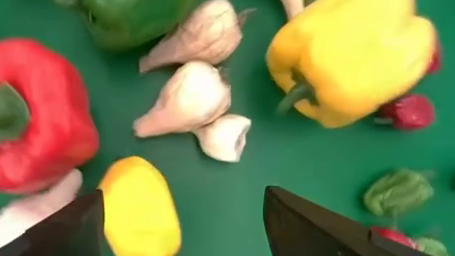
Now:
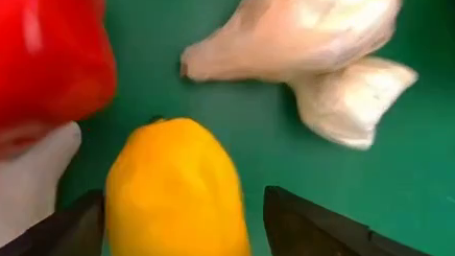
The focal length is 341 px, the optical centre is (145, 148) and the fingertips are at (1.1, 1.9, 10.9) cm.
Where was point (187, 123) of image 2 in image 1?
[136, 156]
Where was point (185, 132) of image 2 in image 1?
[135, 160]
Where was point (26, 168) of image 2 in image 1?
[56, 191]
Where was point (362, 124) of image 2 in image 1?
[229, 149]
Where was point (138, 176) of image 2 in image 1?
[113, 189]
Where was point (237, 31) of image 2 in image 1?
[158, 109]
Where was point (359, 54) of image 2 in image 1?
[216, 115]
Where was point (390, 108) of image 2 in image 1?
[241, 139]
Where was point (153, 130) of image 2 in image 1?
[119, 164]
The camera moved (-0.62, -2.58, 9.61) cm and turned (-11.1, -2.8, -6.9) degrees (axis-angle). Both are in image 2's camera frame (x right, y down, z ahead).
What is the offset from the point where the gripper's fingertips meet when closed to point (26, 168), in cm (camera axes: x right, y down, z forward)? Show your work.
Match in image 1: (56, 191)
Lens distortion: small
Without the rotation = (56, 191) rotated by (11.1, 2.8, 6.9) degrees = (73, 115)
Shift in y = 115 - 168 = -53 px
Pixels from centre = 115 - 148 = -33 px
Depth = (focal length * move down - pixels from centre * move ahead) / shift = (341 * (-2.58) - (-33) * 9.61) / (-53) = (-879.78 - (-317.13)) / (-53) = -562.65 / (-53) = 10.6 cm
Right of the camera = (x - centre x) * depth / focal length = (26 - 145) * 10.6 / 341 = -3.7 cm
Down from the camera = (y - centre y) * depth / focal length = (168 - 148) * 10.6 / 341 = 0.6 cm
From the fingertips = (right, down, depth) - fingertips = (-3.7, 0.6, 10.6) - (1.1, 1.9, 10.9) = (-4.8, -1.3, -0.3) cm
Between the fingers? maybe
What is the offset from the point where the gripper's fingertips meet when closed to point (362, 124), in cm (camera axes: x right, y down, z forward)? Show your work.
Match in image 1: (229, 149)
Lens distortion: small
Without the rotation = (229, 149) rotated by (11.1, 2.8, 6.9) degrees = (252, 93)
Shift in x = 252 - 362 = -110 px
Pixels from centre = 252 - 145 = 107 px
Depth = (focal length * move right - pixels from centre * move ahead) / shift = (341 * (-0.62) - 107 * 9.61) / (-110) = (-211.42 - 1028.27) / (-110) = -1239.69 / (-110) = 11.3 cm
Right of the camera = (x - centre x) * depth / focal length = (362 - 145) * 11.3 / 341 = 7.2 cm
Down from the camera = (y - centre y) * depth / focal length = (124 - 148) * 11.3 / 341 = -0.8 cm
From the fingertips = (right, down, depth) - fingertips = (7.2, -0.8, 11.3) - (1.1, 1.9, 10.9) = (6.1, -2.7, 0.4) cm
Between the fingers? no
